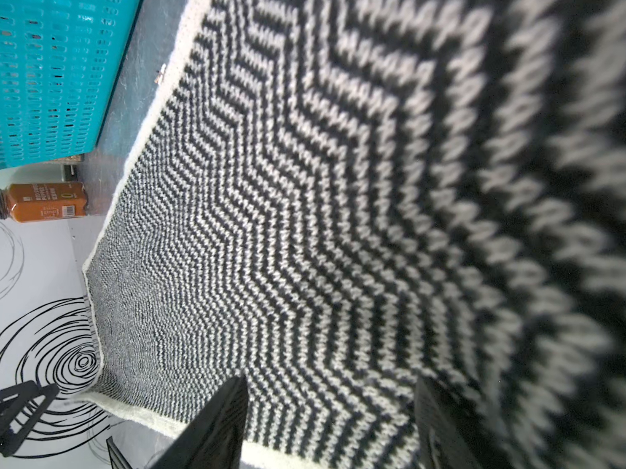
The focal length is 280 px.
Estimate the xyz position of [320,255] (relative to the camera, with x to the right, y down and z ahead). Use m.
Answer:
(0.004, 0.008, 0.118)

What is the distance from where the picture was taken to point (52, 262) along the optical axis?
0.73 meters

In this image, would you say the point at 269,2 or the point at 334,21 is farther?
the point at 269,2

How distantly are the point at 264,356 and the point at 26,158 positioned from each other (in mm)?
372

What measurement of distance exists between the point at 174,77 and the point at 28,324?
802 millimetres

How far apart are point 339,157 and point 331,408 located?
4.03 inches

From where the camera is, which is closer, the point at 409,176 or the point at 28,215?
the point at 409,176

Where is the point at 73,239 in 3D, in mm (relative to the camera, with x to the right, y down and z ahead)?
(-528, 9, 671)

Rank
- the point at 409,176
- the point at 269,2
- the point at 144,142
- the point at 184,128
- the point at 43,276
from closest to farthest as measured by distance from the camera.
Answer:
the point at 409,176 → the point at 269,2 → the point at 184,128 → the point at 144,142 → the point at 43,276

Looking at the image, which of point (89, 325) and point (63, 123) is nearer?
point (63, 123)

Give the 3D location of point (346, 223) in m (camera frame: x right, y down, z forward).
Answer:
(0.013, -0.004, 0.106)

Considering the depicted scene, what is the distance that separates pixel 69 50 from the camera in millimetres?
228

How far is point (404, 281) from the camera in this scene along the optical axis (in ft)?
0.32

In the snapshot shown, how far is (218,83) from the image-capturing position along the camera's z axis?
5.94 inches

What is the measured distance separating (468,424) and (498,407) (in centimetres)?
1.7

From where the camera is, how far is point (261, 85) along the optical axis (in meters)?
0.13

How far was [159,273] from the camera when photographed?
0.849ft

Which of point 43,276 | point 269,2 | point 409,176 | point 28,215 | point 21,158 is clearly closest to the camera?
point 409,176

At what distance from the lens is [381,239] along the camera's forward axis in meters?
0.10

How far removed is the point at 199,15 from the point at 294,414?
204 millimetres

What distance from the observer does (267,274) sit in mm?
145

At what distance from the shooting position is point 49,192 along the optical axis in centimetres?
45.6

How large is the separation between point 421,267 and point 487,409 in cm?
4.3
